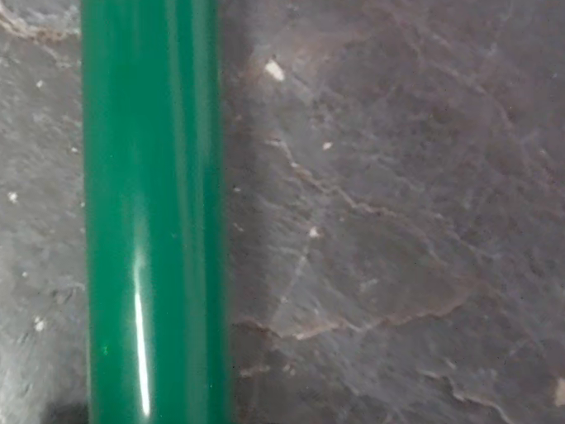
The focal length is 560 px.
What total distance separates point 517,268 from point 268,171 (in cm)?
5.0

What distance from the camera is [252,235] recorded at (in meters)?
0.106

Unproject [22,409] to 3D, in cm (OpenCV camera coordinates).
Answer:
(-4.7, 3.4, 9.5)

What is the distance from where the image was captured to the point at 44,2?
96mm

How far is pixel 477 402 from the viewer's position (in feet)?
0.382

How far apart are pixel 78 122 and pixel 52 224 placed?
0.018 meters

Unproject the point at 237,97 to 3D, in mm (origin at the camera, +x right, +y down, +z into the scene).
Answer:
(-9, -20, 106)

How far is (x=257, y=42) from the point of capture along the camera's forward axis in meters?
0.107

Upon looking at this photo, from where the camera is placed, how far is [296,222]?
0.355 ft

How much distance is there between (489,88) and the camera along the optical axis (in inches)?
4.65

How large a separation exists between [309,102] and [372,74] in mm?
13

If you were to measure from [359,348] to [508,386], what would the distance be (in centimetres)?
2.8

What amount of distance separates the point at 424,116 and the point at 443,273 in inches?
1.10

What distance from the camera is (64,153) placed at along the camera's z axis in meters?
0.097

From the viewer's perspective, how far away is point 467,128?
0.383ft

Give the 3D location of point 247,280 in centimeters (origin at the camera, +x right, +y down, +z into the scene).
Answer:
(-0.8, 1.2, 10.6)

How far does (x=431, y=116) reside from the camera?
0.115 m
